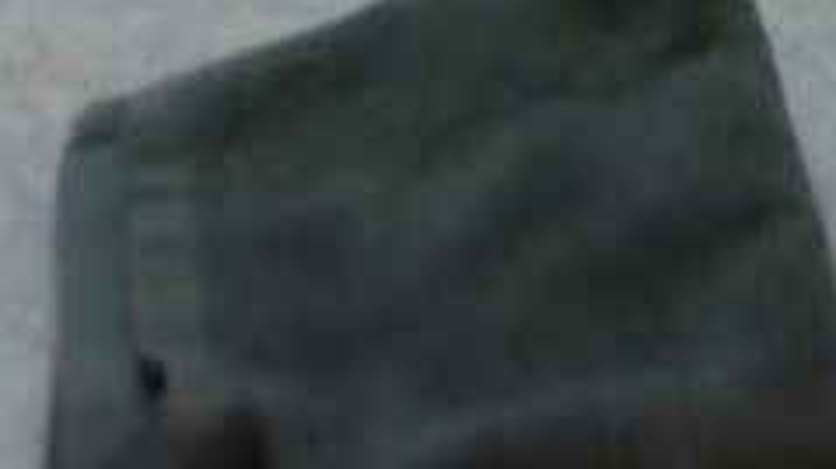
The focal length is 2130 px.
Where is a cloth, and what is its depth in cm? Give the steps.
Location: (484, 232)
Endpoints: (56, 415), (803, 179)
Size in the image = sqrt((803 - 56)^2 + (415 - 179)^2) = 783 px
Real size ≈ 14.7 cm
Distance = focal length * real size / size in the image = 2130 * 14.7 / 783 = 40.0 cm
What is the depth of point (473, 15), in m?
0.457
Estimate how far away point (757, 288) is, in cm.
40.0
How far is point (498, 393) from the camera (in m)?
0.386
